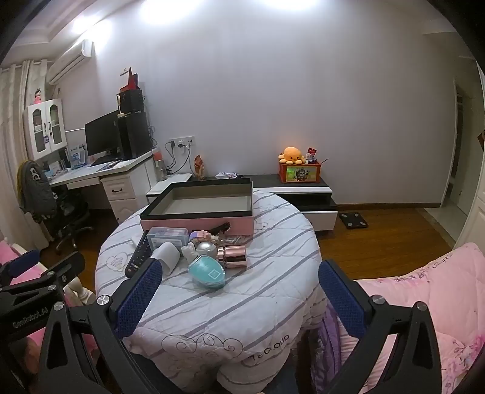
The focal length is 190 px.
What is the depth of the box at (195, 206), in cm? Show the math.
Real size ≈ 30.0 cm
Edges: (148, 206), (252, 206)
Size in the image = 252 − 148 = 104 px
Depth = focal length × real size ÷ size in the image = 190 × 30.0 ÷ 104 = 54.8 cm
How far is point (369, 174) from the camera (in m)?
1.581
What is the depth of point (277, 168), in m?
1.641
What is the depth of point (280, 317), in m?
0.255
